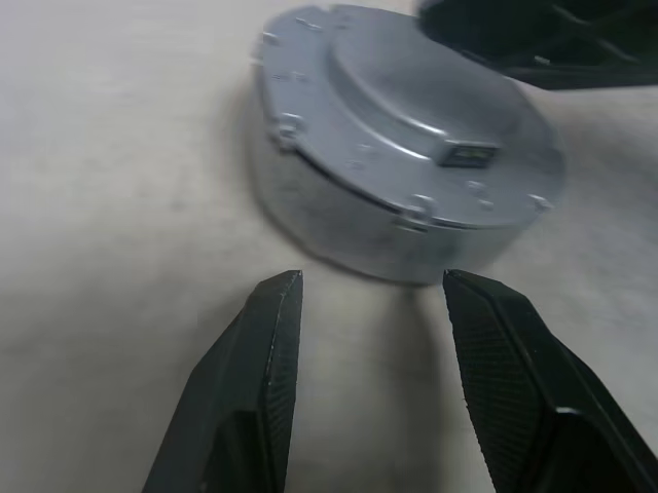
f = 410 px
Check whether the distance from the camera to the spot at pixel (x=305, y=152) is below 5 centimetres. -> No
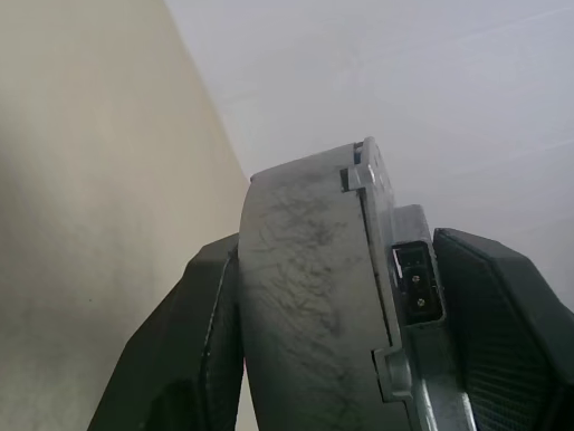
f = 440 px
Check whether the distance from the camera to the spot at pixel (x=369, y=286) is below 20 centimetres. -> Yes
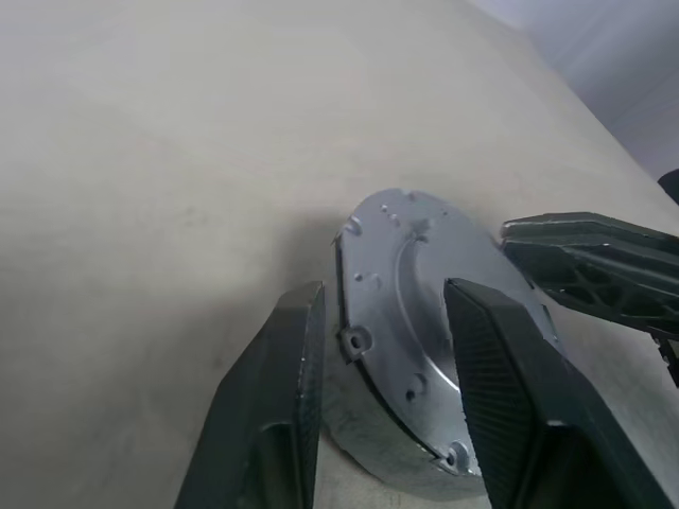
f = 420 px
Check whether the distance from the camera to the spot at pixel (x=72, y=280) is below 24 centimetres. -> Yes
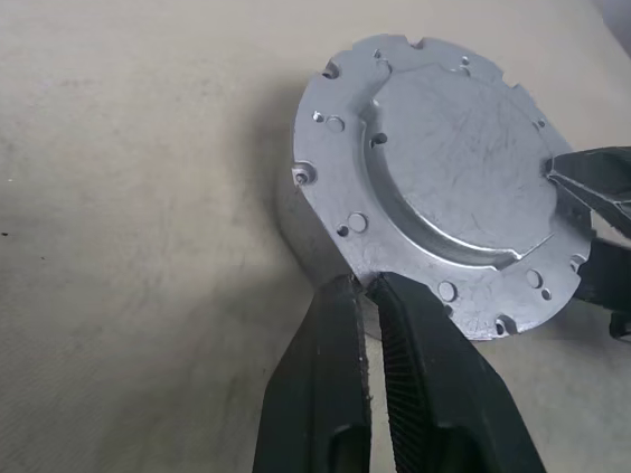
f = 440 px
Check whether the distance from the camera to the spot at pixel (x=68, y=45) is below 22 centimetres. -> Yes
